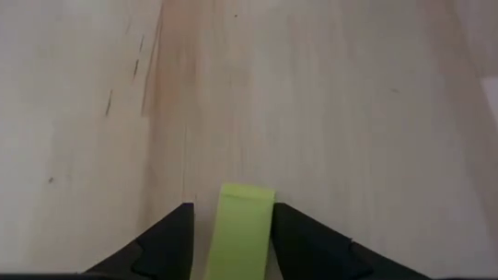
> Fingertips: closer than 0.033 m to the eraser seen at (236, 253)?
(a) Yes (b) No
(a) Yes
